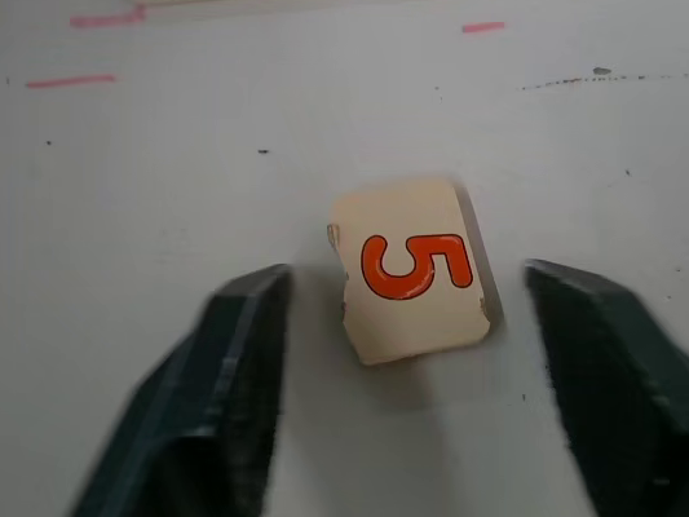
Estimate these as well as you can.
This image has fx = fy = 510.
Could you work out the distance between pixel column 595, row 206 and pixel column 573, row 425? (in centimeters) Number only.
4.7
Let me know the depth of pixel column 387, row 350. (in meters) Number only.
0.097
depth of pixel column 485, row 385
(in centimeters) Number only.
9.5
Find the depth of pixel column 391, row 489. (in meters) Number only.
0.090
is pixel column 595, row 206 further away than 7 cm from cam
Yes
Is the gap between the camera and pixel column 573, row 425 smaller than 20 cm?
Yes
